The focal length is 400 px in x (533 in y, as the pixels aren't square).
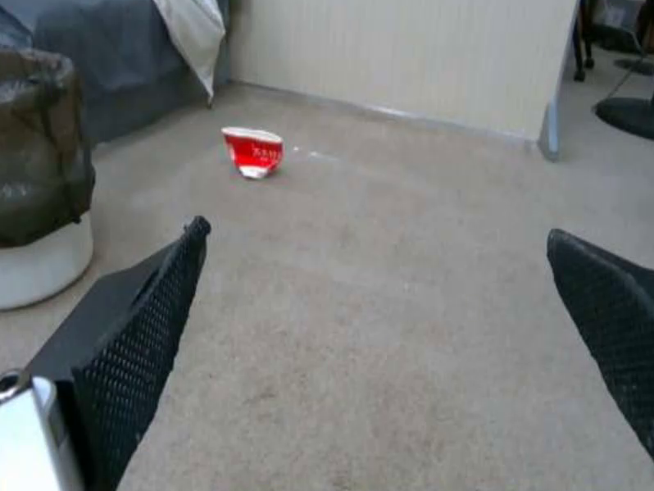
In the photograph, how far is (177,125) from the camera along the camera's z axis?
1265 mm

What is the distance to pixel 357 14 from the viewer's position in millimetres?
1400

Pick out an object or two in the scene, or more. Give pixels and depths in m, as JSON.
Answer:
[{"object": "red cup", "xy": [253, 150], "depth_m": 1.014}, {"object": "trash can", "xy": [15, 175], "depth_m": 0.573}]

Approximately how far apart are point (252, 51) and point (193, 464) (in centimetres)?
136.0

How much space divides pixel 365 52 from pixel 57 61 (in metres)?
1.00

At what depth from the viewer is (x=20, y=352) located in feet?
1.87

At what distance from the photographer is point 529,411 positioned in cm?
51.8

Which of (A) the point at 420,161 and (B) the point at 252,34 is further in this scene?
(B) the point at 252,34

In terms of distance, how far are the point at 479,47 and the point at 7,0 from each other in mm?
1261

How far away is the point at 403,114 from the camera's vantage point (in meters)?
1.46

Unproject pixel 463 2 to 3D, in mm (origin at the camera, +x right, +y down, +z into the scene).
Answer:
(442, -589, 1275)

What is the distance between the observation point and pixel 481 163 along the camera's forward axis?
116.3 centimetres

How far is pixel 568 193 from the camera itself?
3.437 ft

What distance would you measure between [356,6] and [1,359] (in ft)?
4.07

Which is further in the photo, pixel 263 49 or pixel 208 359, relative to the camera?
pixel 263 49

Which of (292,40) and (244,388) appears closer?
(244,388)

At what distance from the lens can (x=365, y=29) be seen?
1410 mm

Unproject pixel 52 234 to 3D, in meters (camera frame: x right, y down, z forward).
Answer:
(-0.423, -0.013, 0.640)
